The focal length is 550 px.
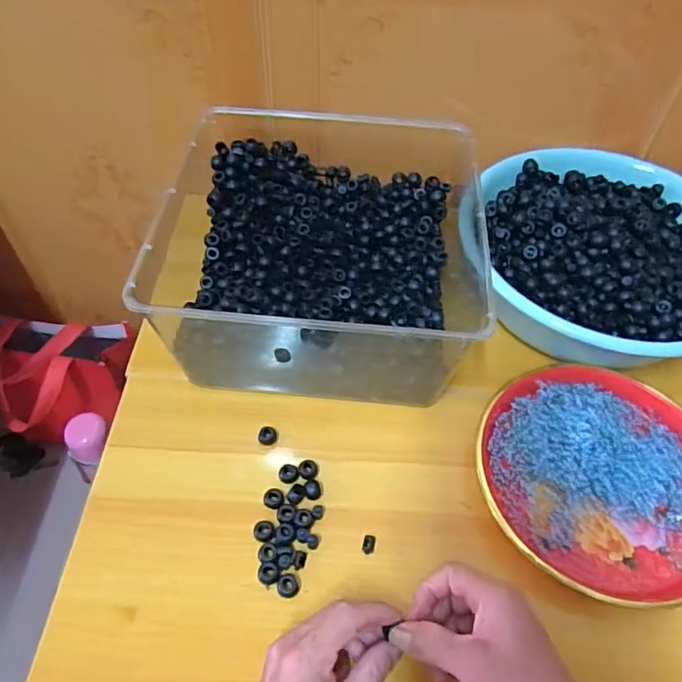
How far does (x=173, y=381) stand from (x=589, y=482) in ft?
1.29

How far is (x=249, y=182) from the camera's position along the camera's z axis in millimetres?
593

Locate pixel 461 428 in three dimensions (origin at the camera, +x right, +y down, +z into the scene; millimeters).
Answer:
(115, 84, 532)

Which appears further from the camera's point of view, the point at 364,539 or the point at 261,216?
the point at 261,216

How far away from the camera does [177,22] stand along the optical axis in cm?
53.2

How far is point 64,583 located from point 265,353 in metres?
0.25

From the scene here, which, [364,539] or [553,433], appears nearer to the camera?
[364,539]

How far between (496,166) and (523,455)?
320mm

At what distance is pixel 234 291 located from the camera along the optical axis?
55.1 centimetres

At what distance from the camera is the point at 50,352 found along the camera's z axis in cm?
75.2

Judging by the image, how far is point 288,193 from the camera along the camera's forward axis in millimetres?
607

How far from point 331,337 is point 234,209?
174 mm

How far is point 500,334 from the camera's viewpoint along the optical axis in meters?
0.59

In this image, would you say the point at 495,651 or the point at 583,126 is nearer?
the point at 495,651

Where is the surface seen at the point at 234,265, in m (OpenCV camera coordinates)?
(-0.112, -0.079, 0.580)

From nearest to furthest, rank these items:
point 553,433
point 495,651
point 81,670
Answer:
point 495,651, point 81,670, point 553,433

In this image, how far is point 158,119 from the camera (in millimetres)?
593

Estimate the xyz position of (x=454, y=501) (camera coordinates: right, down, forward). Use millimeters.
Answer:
(100, 142, 491)

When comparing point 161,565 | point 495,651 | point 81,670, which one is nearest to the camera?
point 495,651

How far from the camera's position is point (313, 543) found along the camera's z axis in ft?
1.50

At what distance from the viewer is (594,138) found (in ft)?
1.99

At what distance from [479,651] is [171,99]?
22.45 inches

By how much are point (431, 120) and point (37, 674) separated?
1.963 ft
